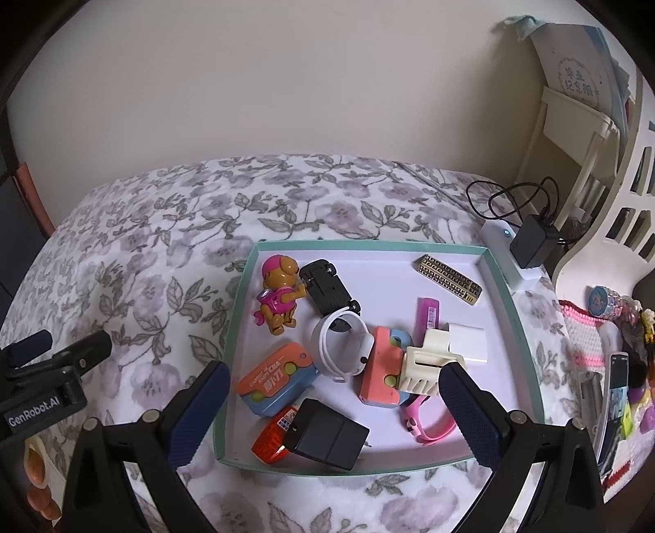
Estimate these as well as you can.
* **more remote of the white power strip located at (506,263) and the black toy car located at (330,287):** The white power strip.
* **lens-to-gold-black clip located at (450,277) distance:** 0.266 m.
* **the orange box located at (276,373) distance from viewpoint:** 0.197 m.
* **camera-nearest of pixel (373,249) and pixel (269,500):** Pixel (269,500).
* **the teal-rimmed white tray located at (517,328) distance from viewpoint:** 0.217 m.
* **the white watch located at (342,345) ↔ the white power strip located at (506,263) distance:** 0.247 m.
